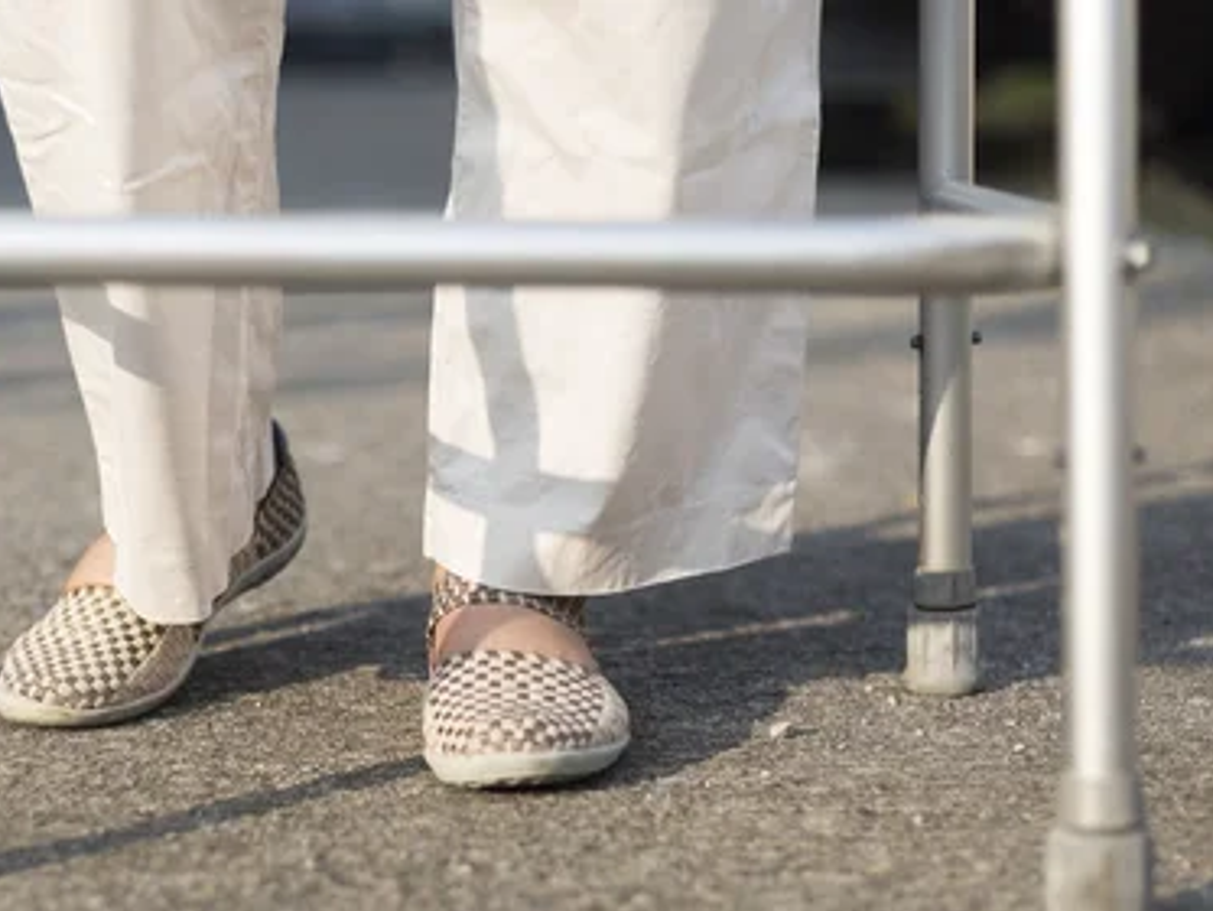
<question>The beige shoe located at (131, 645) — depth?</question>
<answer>approx. 185.8 centimetres</answer>
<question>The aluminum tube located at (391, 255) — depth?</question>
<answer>approx. 143.7 centimetres</answer>
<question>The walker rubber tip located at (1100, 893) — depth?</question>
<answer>approx. 147.6 centimetres</answer>
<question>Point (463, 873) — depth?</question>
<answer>approx. 160.4 centimetres</answer>
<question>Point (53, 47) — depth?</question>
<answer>approx. 174.1 centimetres</answer>
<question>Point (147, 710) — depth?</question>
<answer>approx. 187.1 centimetres</answer>
